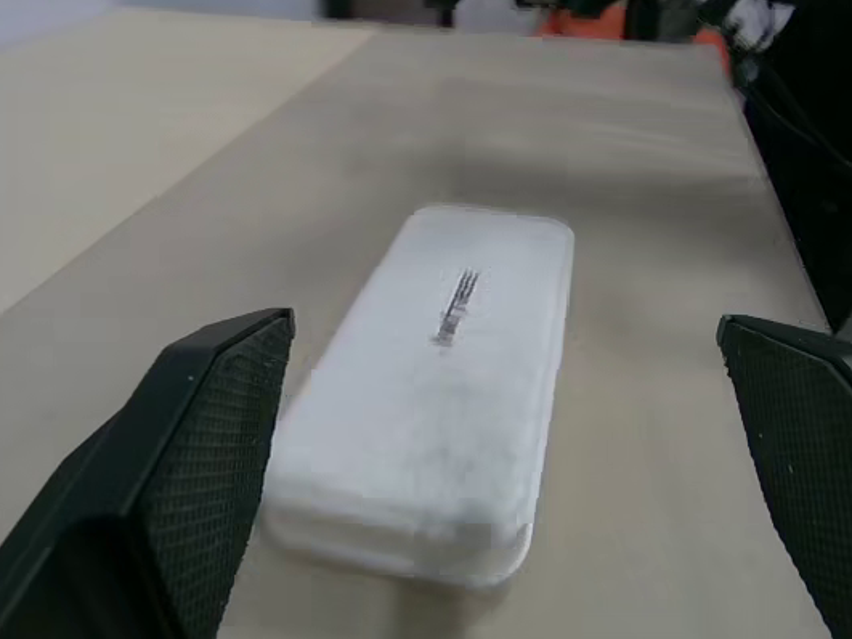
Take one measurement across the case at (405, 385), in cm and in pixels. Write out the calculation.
Real size: about 8.5 cm
Edges: (314, 370), (553, 410)
Apparent size = sqrt((553 - 314)^2 + (410 - 370)^2) = 242 px
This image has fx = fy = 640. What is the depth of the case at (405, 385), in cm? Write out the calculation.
Depth = focal length * real size / apparent size = 640 * 8.5 / 242 = 22.5 cm
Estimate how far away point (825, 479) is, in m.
0.073
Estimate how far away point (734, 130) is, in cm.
51.1
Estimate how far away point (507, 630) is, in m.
0.179
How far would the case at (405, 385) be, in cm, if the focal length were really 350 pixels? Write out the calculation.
Depth = focal length * real size / apparent size = 350 * 8.5 / 242 = 12.3 cm
